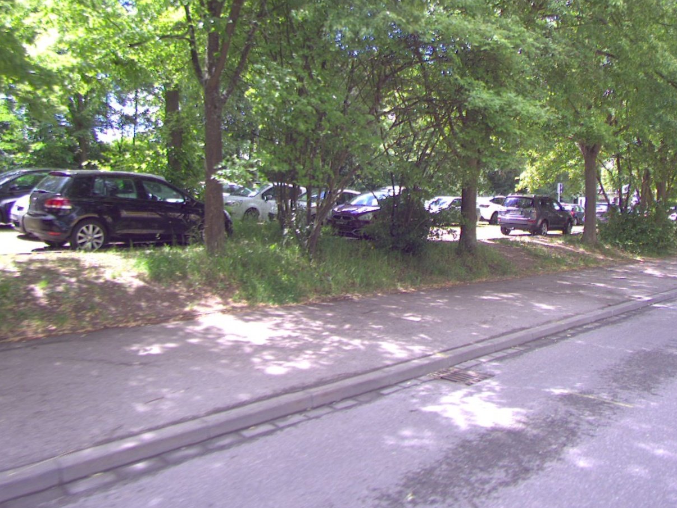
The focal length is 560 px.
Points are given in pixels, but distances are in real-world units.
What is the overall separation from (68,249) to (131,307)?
4.20 metres

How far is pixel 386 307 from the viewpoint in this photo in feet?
27.4

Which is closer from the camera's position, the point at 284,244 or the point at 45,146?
the point at 284,244

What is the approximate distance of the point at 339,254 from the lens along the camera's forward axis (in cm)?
1128

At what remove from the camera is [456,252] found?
14.1 m

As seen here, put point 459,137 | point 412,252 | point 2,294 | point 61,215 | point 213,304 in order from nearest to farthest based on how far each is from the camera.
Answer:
1. point 2,294
2. point 213,304
3. point 459,137
4. point 61,215
5. point 412,252

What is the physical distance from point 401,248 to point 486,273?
1.98 meters

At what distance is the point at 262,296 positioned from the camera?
8153 millimetres

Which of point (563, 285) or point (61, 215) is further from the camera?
point (563, 285)

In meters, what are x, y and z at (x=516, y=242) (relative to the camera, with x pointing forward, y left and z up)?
(18.17, -5.73, 0.37)

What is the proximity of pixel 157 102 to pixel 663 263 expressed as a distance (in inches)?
664

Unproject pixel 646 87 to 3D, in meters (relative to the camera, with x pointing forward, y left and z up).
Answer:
(13.56, -7.50, 3.91)

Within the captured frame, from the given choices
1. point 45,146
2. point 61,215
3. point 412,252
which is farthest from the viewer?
point 45,146

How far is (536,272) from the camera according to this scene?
13894 millimetres

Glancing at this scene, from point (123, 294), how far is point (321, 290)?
3.08 m

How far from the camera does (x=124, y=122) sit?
36854 mm

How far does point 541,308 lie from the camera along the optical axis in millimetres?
9004

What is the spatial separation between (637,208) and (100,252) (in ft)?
69.0

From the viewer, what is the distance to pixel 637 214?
22846 millimetres

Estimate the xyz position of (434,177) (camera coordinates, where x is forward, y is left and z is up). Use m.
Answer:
(11.20, -1.93, 1.47)

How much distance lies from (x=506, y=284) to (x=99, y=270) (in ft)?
25.8

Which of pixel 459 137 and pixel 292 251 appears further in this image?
pixel 292 251

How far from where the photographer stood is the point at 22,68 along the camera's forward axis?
6818 millimetres
